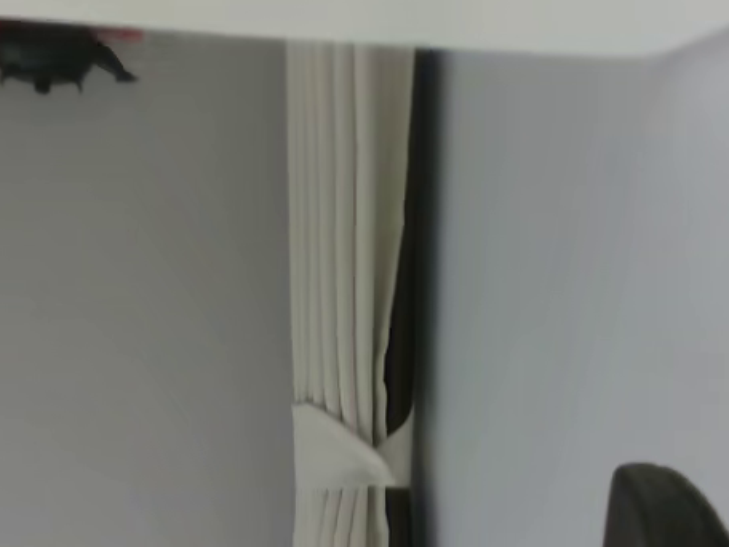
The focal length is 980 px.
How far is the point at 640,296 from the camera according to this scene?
735mm

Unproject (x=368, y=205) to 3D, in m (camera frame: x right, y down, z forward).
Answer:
(0.005, -0.081, 1.169)

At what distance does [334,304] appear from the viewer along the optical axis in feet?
3.924

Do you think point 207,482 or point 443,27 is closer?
point 443,27

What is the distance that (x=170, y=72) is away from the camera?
55.15 inches

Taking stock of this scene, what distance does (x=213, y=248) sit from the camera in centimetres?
141.5

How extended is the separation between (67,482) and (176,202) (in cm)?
43.0

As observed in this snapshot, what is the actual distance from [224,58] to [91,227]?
0.307 metres

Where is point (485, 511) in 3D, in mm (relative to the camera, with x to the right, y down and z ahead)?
(126, 248, 1018)

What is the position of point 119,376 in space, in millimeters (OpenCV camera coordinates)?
(-352, 148, 1395)

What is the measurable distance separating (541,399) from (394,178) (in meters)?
0.388

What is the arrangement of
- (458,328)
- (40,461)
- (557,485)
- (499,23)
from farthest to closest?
(40,461)
(458,328)
(557,485)
(499,23)

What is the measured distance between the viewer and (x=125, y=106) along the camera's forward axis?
1393mm

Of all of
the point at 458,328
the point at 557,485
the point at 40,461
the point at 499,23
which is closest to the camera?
the point at 499,23

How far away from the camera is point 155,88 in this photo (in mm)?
1398

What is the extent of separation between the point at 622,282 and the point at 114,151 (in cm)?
86.1

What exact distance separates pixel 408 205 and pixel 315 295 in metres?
0.162

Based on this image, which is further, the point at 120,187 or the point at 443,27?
the point at 120,187

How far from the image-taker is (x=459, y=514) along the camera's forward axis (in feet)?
3.570

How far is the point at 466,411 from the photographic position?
1064 mm

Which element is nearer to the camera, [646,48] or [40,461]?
[646,48]

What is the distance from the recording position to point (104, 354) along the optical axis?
1392 mm

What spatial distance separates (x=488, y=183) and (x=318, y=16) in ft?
1.491
